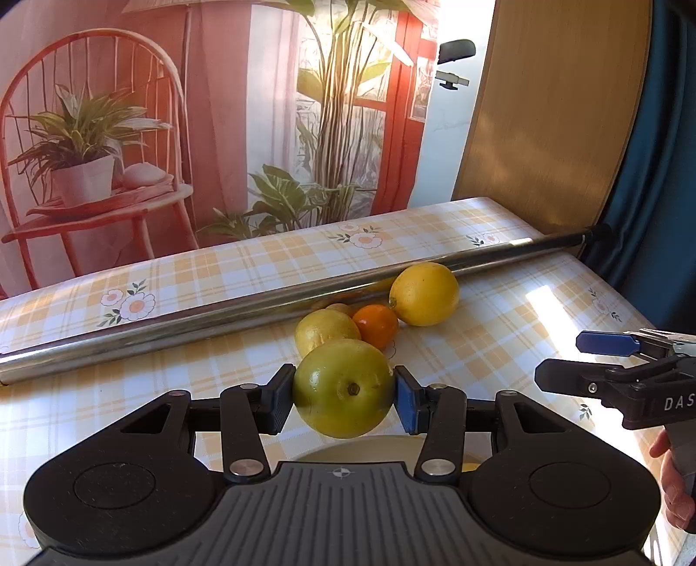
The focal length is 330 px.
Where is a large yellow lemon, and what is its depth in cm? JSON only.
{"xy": [425, 294], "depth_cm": 25.7}
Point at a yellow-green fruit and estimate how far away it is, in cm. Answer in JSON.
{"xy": [324, 329], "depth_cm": 22.0}
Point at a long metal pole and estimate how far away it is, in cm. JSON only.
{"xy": [218, 314], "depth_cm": 24.2}
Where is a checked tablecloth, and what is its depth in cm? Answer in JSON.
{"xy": [522, 331], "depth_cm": 29.3}
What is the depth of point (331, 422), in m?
0.124
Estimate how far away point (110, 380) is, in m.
0.204
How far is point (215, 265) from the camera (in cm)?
33.2
